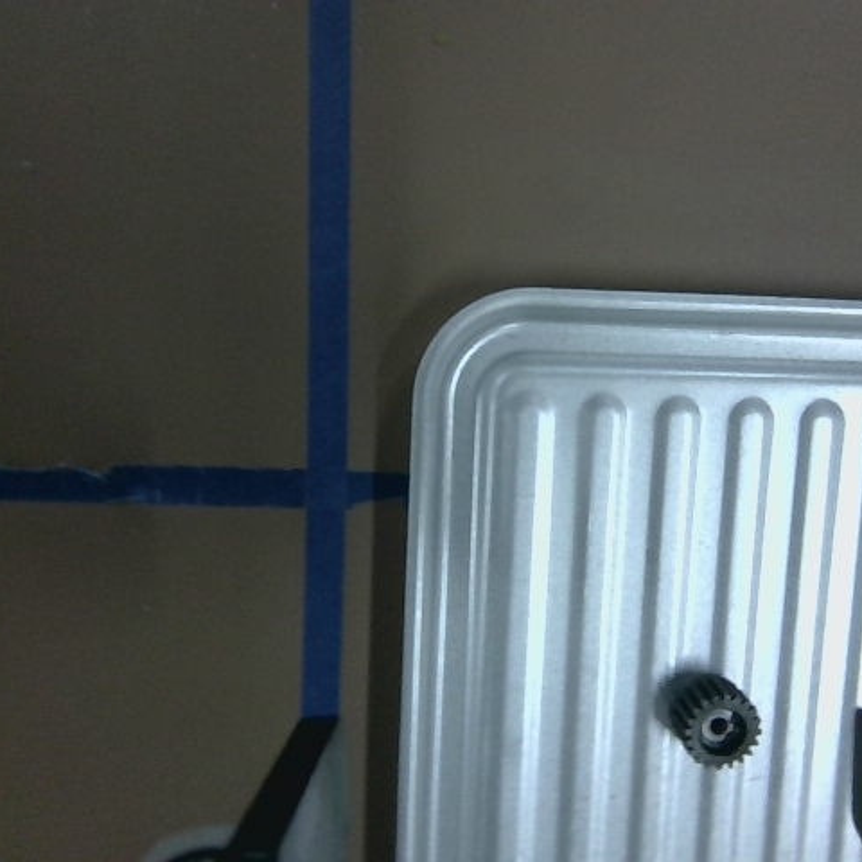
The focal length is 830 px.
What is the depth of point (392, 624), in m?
0.217
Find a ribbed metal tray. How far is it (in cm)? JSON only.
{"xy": [798, 498], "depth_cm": 22.7}
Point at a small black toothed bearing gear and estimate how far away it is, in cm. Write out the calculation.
Location: (713, 717)
Opposite edges: (687, 746), (740, 693)
Apparent size = √((740 - 687)² + (746 - 693)²) = 75 px
Real size ≈ 2.0 cm
Depth = focal length × real size / apparent size = 830 × 2.0 / 75 = 22.1 cm
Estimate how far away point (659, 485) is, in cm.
22.1
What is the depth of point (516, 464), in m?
0.215
